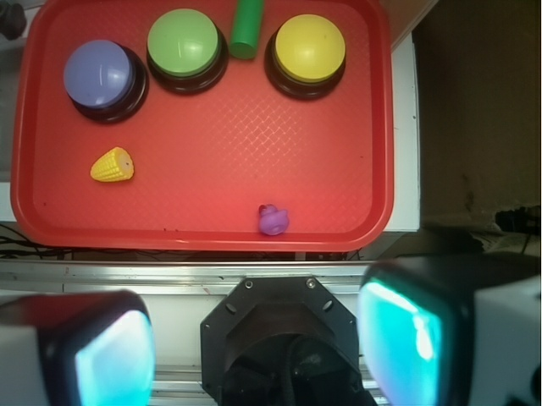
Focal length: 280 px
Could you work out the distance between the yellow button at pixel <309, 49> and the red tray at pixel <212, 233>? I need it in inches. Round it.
8
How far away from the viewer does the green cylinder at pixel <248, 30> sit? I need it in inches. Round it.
11
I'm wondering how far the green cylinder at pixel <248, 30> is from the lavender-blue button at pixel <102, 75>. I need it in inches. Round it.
6
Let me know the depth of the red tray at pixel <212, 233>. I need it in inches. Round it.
11
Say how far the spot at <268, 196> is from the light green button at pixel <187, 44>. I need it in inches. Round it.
7
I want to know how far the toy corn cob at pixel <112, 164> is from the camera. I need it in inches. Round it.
10
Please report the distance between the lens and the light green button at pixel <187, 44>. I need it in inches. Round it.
10
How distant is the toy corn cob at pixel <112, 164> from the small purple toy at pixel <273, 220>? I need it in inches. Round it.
6
